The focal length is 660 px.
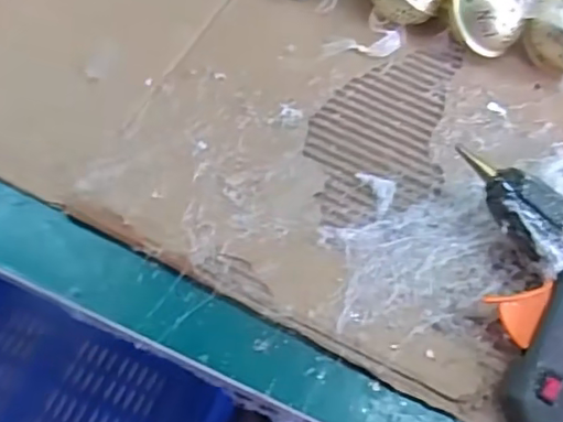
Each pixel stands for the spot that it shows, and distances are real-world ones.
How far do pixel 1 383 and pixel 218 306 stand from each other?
84.3 cm

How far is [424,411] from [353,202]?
12.8 centimetres

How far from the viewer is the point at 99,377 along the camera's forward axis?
3.572ft

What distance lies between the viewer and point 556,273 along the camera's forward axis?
342mm

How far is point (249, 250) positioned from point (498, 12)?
0.716ft

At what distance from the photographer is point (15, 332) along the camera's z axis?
1112mm

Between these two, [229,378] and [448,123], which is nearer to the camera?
[229,378]

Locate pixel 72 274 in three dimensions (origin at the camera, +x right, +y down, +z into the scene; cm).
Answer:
(-11.8, 3.7, 38.9)

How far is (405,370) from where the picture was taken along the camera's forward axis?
35.3 cm

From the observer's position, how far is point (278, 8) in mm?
471

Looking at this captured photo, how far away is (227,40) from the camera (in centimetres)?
46.0

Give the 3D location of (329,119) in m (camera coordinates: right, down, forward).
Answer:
(0.032, -0.060, 0.431)

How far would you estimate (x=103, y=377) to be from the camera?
1.089m

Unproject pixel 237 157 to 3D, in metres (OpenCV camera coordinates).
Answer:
(-0.027, -0.034, 0.417)

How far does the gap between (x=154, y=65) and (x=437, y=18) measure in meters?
0.197

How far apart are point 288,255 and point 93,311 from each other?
0.374 feet

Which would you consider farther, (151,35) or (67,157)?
(151,35)

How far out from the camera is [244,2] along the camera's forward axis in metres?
0.476

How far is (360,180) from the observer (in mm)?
400

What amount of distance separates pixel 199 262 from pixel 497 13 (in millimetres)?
243

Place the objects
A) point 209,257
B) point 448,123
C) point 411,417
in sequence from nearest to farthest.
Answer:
1. point 411,417
2. point 209,257
3. point 448,123

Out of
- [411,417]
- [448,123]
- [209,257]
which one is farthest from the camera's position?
[448,123]
